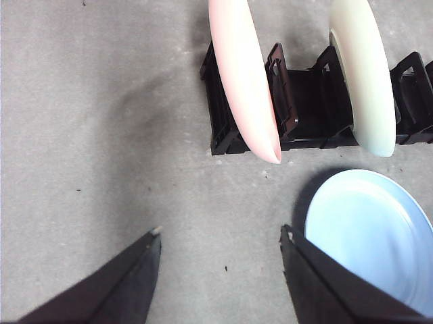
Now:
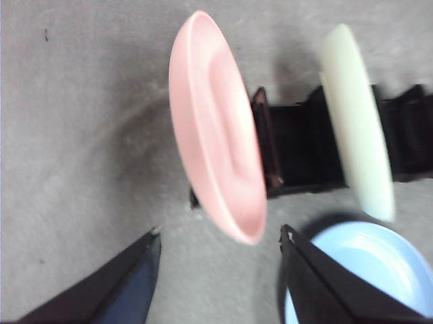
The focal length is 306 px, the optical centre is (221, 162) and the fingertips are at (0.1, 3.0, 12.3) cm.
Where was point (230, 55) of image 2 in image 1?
[250, 17]
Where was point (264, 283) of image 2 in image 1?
[277, 222]
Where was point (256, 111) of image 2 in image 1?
[270, 70]
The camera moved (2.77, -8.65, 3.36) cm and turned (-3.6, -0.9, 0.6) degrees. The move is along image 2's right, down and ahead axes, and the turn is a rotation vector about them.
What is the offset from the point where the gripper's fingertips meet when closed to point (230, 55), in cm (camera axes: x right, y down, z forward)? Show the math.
Same point in image 1: (250, 17)
Lens distortion: small
Without the rotation = (250, 17) rotated by (3.6, 0.9, -0.6) degrees = (254, -8)
Disparity in y = -8 − 55 = -63 px
Pixels from centre = -8 − 162 = -170 px
Depth = (focal length × move down − pixels from centre × move ahead) ÷ disparity = (306 × (-8.65) − (-170) × 3.36) ÷ (-63) = (-2646.9 − (-571.2)) ÷ (-63) = -2075.7 ÷ (-63) = 32.9 cm
Right of the camera = (x − centre x) × depth ÷ focal length = (230 − 221) × 32.9 ÷ 306 = 1.0 cm
Down from the camera = (y − centre y) × depth ÷ focal length = (55 − 162) × 32.9 ÷ 306 = -11.5 cm
Offset = (right, down, depth) − fingertips = (1.0, -11.5, 32.9) − (0.1, 3.0, 12.3) = (0.9, -14.5, 20.6) cm
Between the fingers? no
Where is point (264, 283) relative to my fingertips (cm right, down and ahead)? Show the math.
Same point in image 1: (277, 222)
Lens distortion: small
Without the rotation = (277, 222) rotated by (3.6, 0.9, -0.6) degrees = (282, 202)
Disparity in y = 202 − 283 = -81 px
Pixels from centre = 202 − 162 = 40 px
Depth = (focal length × move down − pixels from centre × move ahead) ÷ disparity = (306 × (-8.65) − 40 × 3.36) ÷ (-81) = (-2646.9 − 134.4) ÷ (-81) = -2781.3 ÷ (-81) = 34.3 cm
Right of the camera = (x − centre x) × depth ÷ focal length = (264 − 221) × 34.3 ÷ 306 = 4.8 cm
Down from the camera = (y − centre y) × depth ÷ focal length = (283 − 162) × 34.3 ÷ 306 = 13.6 cm
Offset = (right, down, depth) − fingertips = (4.8, 13.6, 34.3) − (0.1, 3.0, 12.3) = (4.7, 10.6, 22.0) cm
Between the fingers? no
